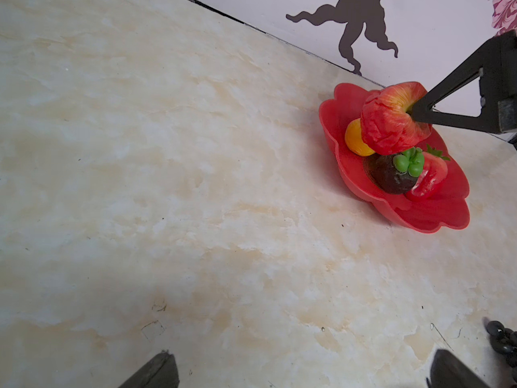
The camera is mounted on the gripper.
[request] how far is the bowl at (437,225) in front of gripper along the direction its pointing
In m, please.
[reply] 0.224 m or so.
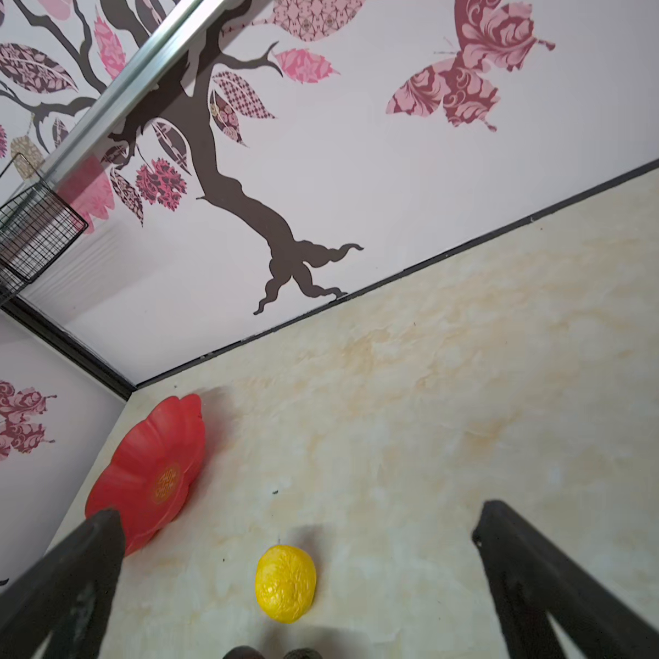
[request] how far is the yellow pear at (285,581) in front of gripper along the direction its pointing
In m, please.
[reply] 0.132 m or so.
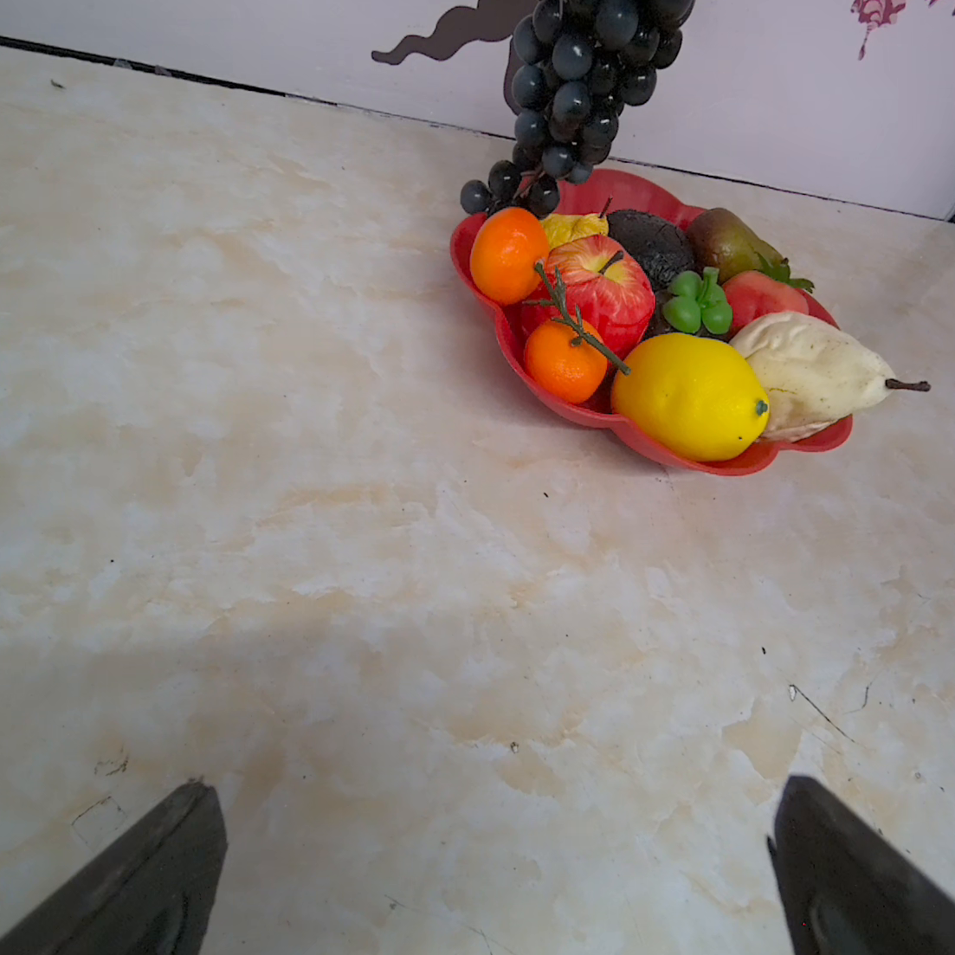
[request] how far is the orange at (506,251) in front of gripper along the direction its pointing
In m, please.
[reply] 0.243 m or so.
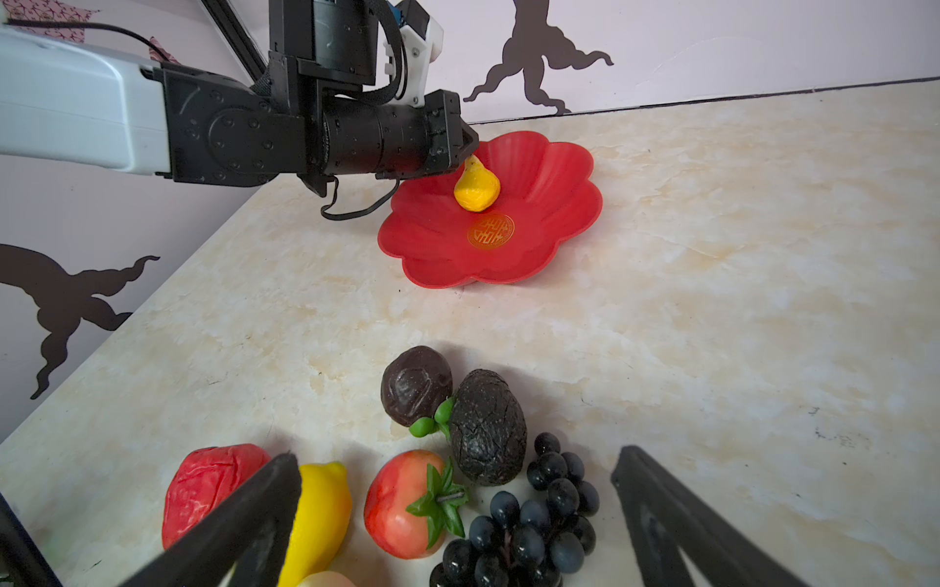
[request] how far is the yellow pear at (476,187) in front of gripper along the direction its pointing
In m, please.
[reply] 0.350 m or so.
